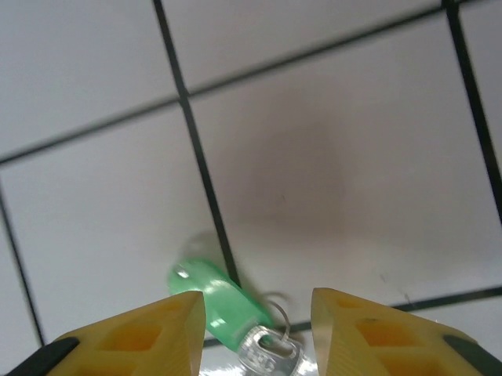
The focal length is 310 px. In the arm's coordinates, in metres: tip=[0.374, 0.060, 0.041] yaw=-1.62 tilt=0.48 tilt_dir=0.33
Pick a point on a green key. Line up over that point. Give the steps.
Green key: at (232, 312)
Where the gripper would land: (271, 276)
Gap right in the picture ≈ -0.015 m
Gap up in the picture ≈ -0.015 m
Picture right, in the arm's axes = (cos(yaw), sin(yaw)) = (cos(-1.62), sin(-1.62)) = (-0.049, -0.999)
Picture up, in the arm's axes = (-sin(yaw), cos(yaw)) = (0.999, -0.049)
Move = gap right × picture right + gap up × picture up = -0.015 × (-0.049, -0.999) + (-0.015) × (0.999, -0.049) = (-0.014, 0.016) m
New position = tip + move = (0.374, 0.060) + (-0.014, 0.016) = (0.360, 0.076) m
Length of the move = √((-0.014)² + 0.016²) = 0.021 m
Lined up to begin with (within 0.02 m)? 0.021 ≥ 0.02, so no
